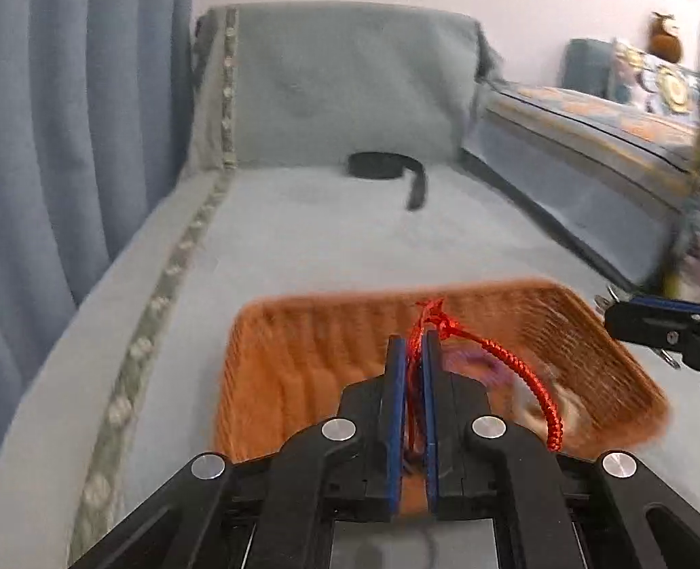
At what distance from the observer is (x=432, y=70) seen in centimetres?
100.8

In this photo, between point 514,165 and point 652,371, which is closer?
point 652,371

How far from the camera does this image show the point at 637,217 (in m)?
0.49

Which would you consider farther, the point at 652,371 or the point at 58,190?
the point at 58,190

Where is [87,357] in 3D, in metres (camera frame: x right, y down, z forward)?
(-0.278, 0.082, 0.374)

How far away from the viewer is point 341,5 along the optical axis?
0.94 meters

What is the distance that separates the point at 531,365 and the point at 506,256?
26.4cm

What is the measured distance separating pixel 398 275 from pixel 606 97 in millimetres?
1083

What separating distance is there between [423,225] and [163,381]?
46.8cm

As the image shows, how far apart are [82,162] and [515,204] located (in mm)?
819

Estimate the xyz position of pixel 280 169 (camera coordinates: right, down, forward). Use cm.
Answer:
(-17.9, -28.1, 100.5)

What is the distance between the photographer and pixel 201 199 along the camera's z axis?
809 mm

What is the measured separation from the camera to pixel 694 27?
42.43 inches

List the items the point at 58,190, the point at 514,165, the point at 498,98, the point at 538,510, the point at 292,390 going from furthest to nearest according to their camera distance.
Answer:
the point at 498,98, the point at 514,165, the point at 58,190, the point at 292,390, the point at 538,510

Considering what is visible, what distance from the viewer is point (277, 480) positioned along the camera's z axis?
0.226 feet

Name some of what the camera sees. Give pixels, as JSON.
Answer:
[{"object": "red cord bracelet", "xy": [524, 378]}]

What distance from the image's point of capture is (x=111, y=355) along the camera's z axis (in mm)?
375

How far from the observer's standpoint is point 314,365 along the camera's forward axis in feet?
1.15
